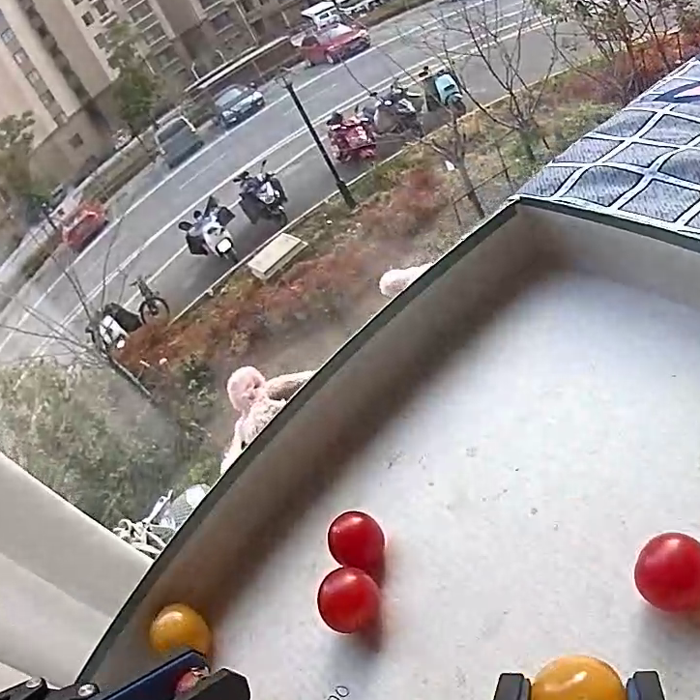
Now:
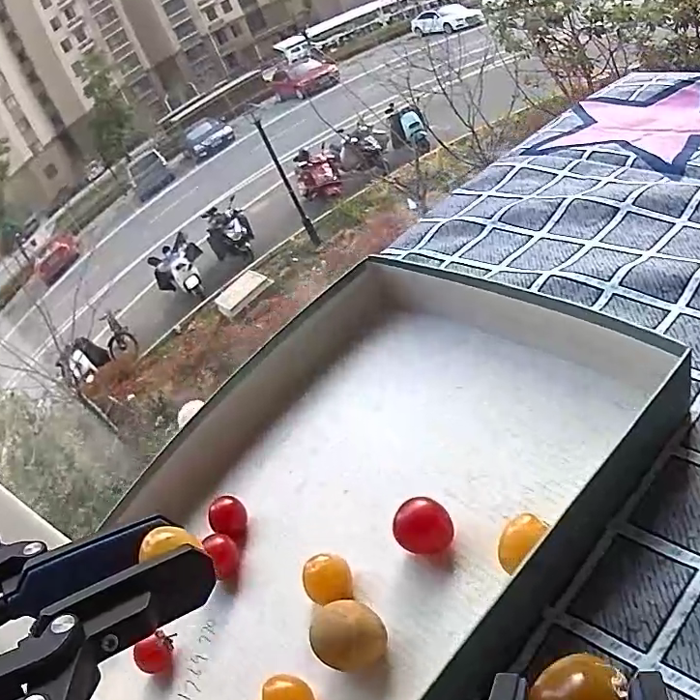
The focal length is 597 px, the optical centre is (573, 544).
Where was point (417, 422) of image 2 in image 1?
[621, 417]
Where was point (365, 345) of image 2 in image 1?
[515, 312]
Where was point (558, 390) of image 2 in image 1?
out of view
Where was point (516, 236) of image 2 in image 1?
[685, 191]
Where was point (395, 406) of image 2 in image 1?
[585, 394]
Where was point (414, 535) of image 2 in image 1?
[670, 587]
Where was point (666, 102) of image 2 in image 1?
out of view
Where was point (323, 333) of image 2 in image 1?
[463, 291]
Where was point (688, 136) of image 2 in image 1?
out of view
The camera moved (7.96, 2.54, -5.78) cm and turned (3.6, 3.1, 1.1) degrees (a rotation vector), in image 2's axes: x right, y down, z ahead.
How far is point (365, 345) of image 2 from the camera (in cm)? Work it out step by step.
Match in image 1: (515, 312)
Lens distortion: too large to triangulate
Depth by eye: about 31.5 cm
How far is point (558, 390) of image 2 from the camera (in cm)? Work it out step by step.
Match in image 1: out of view, so can't triangulate
Depth by eye: about 27.0 cm
